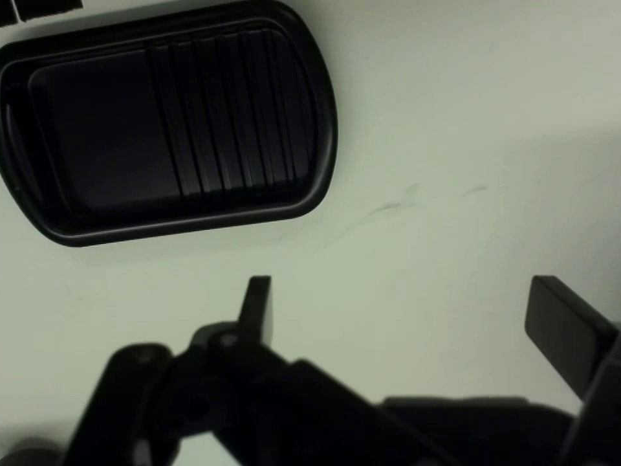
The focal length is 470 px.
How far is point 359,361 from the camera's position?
1.400 ft

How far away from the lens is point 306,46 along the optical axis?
12.73 inches

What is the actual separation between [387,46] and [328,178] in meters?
0.102

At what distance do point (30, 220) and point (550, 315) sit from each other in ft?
1.214

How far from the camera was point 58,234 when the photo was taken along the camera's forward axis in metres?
0.370

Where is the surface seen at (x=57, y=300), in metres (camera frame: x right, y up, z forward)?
(-0.226, -0.060, 0.421)

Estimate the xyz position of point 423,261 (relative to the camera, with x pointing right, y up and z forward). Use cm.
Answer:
(9.3, -2.4, 39.3)

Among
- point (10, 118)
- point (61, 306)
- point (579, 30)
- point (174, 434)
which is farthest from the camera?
point (61, 306)

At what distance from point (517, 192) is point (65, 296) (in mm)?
391

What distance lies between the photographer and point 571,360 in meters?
0.135

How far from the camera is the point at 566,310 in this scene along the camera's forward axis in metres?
0.137

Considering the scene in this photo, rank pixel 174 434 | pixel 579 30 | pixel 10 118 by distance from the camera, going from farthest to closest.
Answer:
1. pixel 10 118
2. pixel 579 30
3. pixel 174 434

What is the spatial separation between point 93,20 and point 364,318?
1.031 ft

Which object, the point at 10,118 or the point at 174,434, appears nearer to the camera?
the point at 174,434

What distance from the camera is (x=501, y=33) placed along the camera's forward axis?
333mm

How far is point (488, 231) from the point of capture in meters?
0.382

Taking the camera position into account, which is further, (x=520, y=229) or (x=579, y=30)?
(x=520, y=229)

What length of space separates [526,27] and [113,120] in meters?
0.308

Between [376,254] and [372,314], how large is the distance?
5.6 cm

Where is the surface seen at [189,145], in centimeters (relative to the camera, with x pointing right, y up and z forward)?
(-9.4, 6.8, 36.8)

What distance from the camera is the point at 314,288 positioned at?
40.5cm

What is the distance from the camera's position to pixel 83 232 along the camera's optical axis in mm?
369
